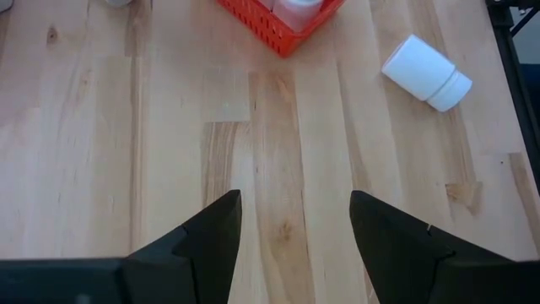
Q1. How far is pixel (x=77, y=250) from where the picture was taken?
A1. roughly 20.3 cm

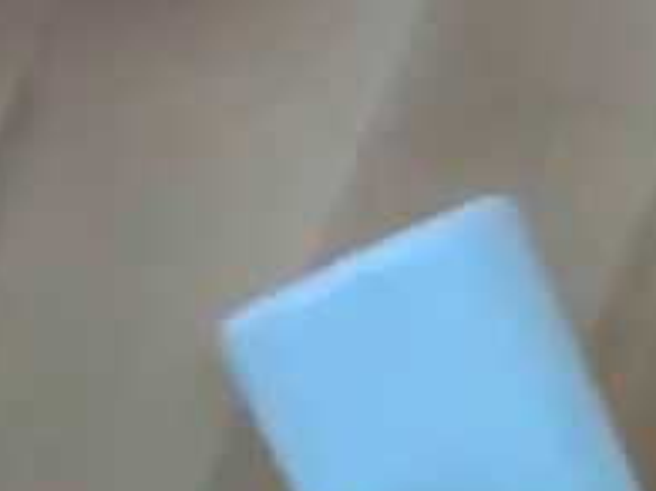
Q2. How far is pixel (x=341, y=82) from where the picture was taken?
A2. roughly 16.0 cm

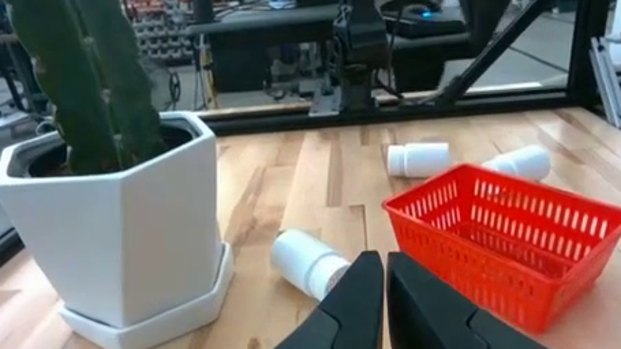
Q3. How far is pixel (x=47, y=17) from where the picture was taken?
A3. roughly 24.8 cm

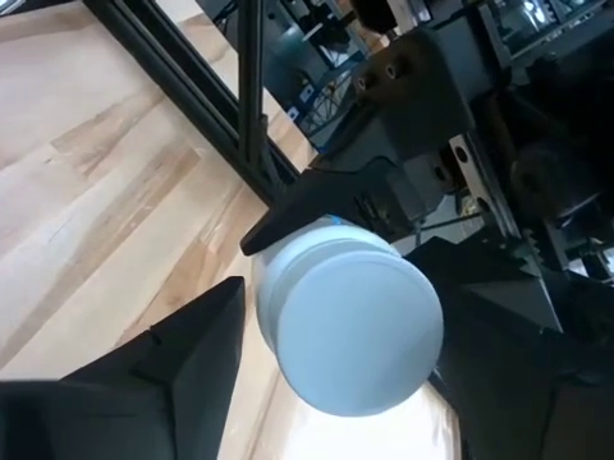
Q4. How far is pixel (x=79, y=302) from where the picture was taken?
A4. roughly 28.0 cm

